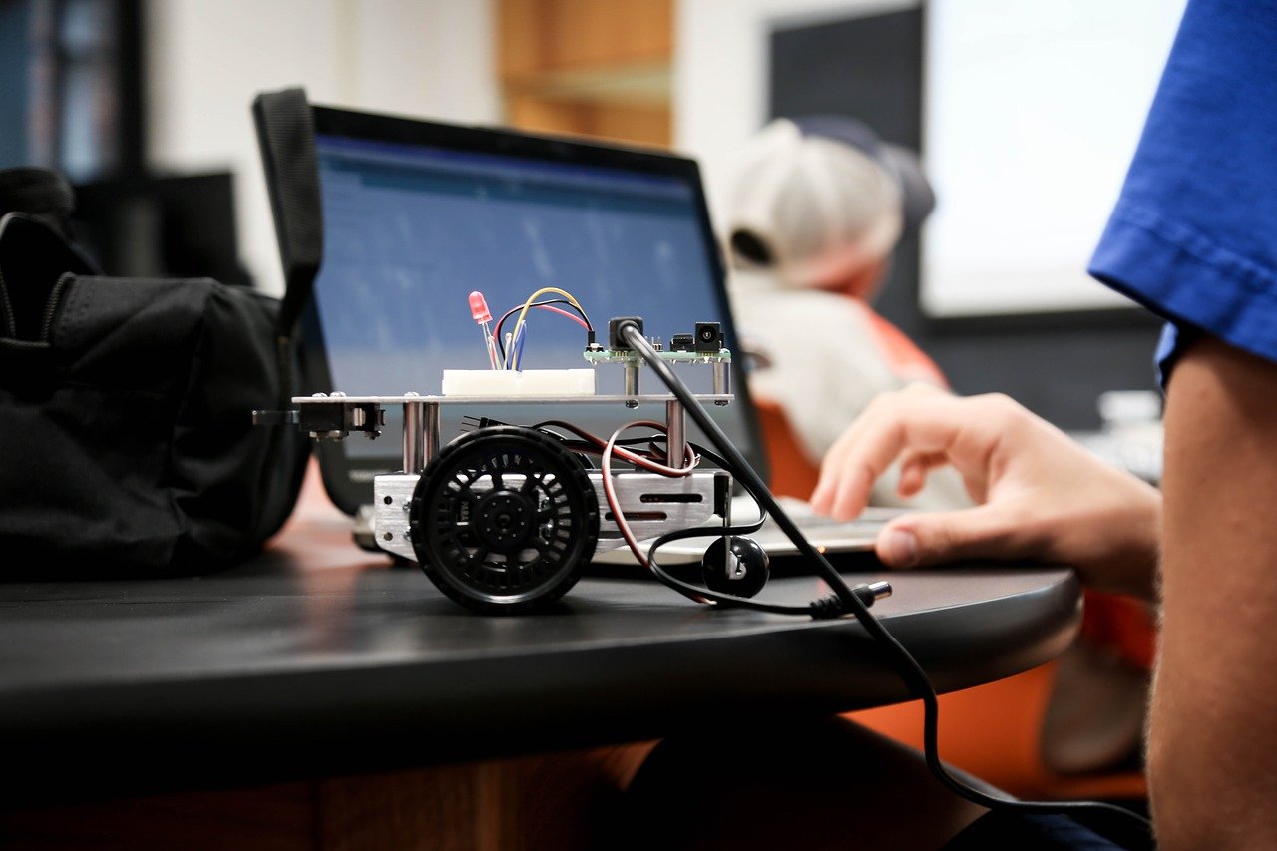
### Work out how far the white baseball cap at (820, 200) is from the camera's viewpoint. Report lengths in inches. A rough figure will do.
Roughly 81 in from the viewpoint.

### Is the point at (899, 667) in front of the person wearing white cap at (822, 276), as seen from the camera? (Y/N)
Y

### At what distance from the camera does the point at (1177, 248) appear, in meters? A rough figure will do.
Around 0.86 m.

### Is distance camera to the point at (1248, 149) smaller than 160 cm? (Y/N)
Y

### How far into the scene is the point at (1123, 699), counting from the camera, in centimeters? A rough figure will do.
I'd say 197 cm.

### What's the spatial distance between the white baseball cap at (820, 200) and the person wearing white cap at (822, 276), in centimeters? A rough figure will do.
Roughly 10 cm in a straight line.

